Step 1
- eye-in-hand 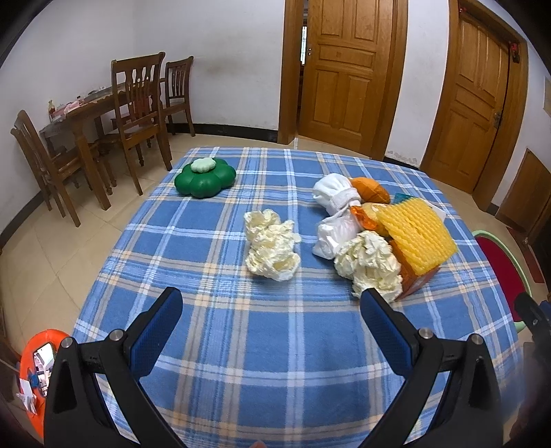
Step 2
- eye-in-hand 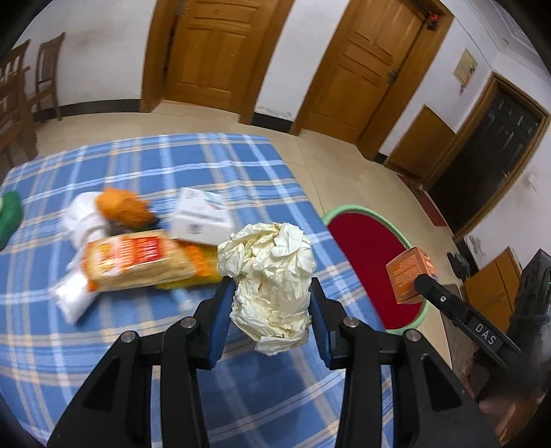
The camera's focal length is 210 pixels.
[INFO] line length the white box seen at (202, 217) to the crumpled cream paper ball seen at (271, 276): 9 centimetres.
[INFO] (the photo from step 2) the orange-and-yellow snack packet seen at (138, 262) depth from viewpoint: 12 centimetres.
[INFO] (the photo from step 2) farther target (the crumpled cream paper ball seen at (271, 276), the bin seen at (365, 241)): The bin.
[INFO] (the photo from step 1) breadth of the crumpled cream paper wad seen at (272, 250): 4 centimetres.
